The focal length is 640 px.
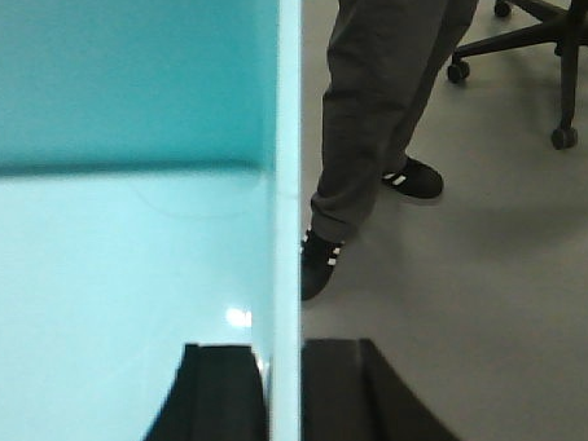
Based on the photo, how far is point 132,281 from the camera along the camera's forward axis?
22.2cm

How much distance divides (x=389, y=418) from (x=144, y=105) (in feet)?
0.535

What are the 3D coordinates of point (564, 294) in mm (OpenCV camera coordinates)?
(570, 156, 1388)

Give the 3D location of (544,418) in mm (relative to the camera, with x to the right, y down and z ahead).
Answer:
(464, 368, 1222)

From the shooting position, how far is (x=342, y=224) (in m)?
1.396

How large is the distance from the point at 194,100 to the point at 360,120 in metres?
1.002

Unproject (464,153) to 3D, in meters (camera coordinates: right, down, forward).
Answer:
(0.433, -0.172, 1.652)

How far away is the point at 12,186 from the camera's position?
0.239 metres

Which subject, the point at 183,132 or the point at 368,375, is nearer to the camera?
the point at 368,375

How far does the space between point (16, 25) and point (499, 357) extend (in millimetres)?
1254

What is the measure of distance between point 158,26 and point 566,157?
1600 millimetres

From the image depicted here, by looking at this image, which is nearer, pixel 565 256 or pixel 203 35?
pixel 203 35

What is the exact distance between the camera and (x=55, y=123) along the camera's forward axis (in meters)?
0.226

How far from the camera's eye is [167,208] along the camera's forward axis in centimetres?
23.7

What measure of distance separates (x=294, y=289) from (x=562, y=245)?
1.485m

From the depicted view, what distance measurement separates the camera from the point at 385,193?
5.232 ft

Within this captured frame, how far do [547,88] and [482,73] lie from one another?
0.176 m

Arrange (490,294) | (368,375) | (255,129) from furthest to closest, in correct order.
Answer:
1. (490,294)
2. (255,129)
3. (368,375)

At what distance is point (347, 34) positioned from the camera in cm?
109.3

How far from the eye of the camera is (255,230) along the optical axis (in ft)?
0.769

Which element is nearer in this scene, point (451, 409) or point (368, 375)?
point (368, 375)

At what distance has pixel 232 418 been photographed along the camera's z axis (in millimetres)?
91

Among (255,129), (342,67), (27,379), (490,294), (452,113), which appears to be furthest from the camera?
(452,113)
